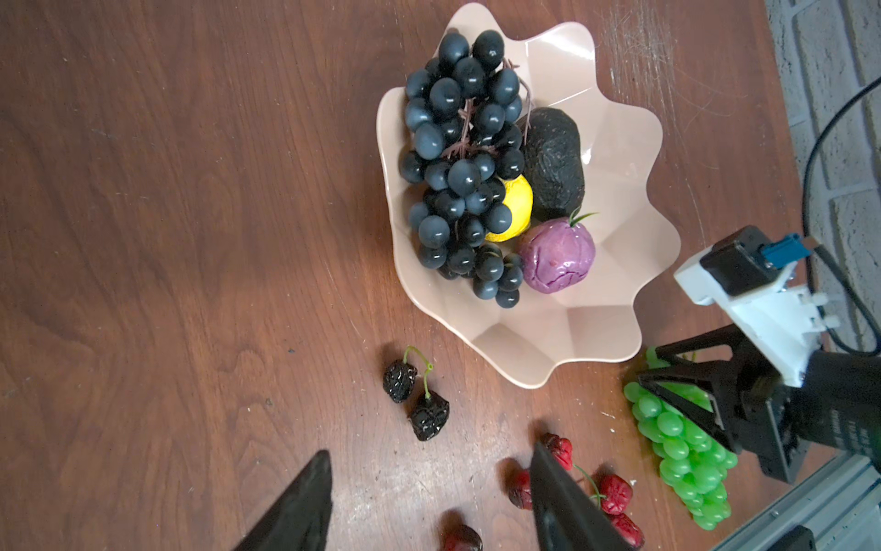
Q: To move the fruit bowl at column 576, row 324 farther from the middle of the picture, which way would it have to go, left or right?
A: right
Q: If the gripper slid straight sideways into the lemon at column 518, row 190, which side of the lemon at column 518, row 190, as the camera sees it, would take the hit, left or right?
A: left
